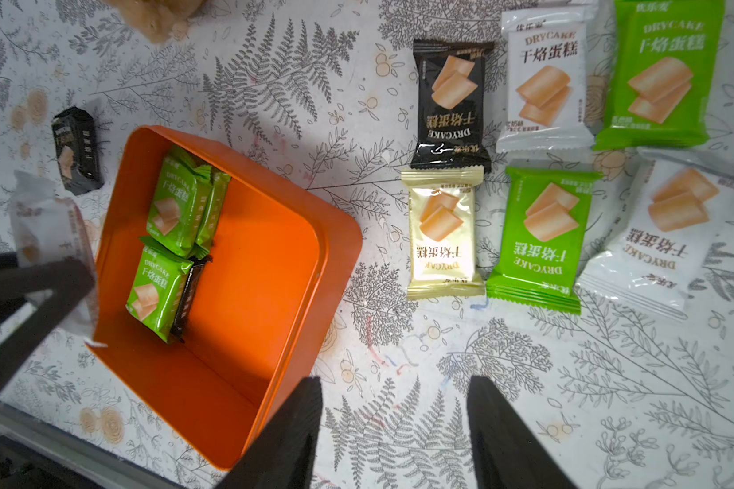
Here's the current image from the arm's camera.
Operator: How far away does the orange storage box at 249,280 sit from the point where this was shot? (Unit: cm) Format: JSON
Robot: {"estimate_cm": 26.5}
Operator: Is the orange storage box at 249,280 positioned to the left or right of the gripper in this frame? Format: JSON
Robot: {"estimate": "left"}
